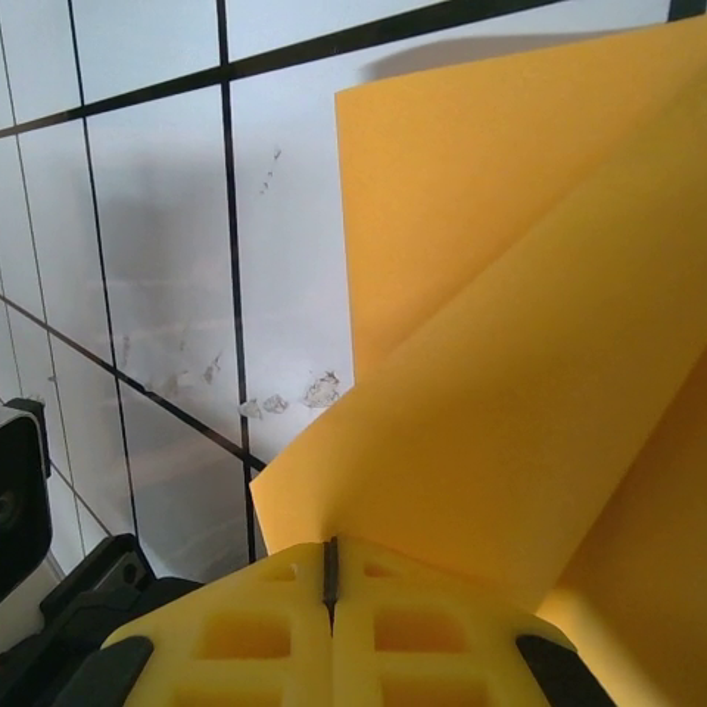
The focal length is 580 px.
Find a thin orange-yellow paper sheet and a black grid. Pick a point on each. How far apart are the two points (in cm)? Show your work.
Thin orange-yellow paper sheet: at (573, 279), depth ≈ 6.8 cm
Black grid: at (271, 59), depth ≈ 12.2 cm
Difference across the image ≈ 6.7 cm
Depth difference = 12.2 - 6.8 = 5.4 cm
Straight-line distance = √(difference across the image² + depth difference²) = √(6.7² + 5.4²) = 8.6 cm
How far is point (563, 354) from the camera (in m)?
0.070
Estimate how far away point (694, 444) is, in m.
0.070
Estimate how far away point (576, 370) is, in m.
0.070
